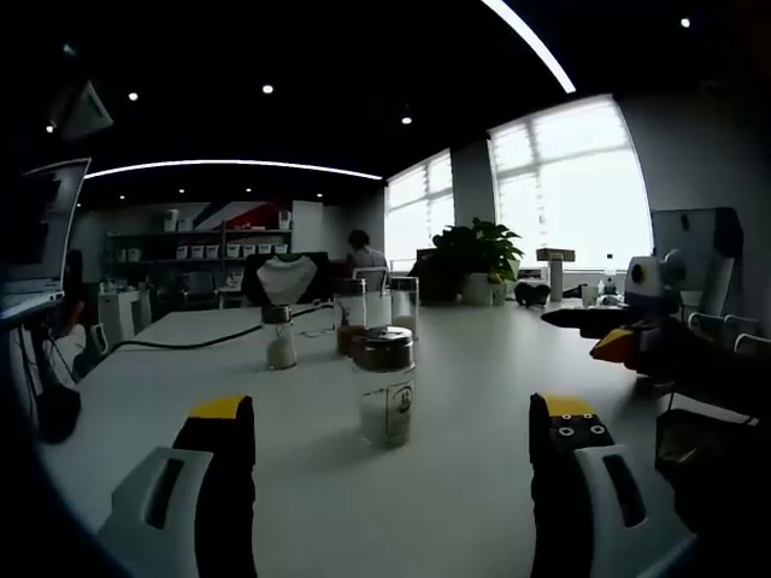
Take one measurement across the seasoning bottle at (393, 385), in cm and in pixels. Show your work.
Physical size ≈ 4.0 cm
Edges: (358, 389), (415, 384)
Size in the image = √((415 - 358)² + (389 - 384)²) = 57 px
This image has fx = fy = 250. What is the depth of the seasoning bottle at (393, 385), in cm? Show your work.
Distance from the camera = focal length · physical size / size in the image = 250 · 4.0 / 57 = 17.5 cm
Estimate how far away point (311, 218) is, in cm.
505.6
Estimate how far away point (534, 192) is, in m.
2.229
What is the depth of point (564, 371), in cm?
27.0
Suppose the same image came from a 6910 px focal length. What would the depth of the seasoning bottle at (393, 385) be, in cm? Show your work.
Distance from the camera = focal length · physical size / size in the image = 6910 · 4.0 / 57 = 484.9 cm
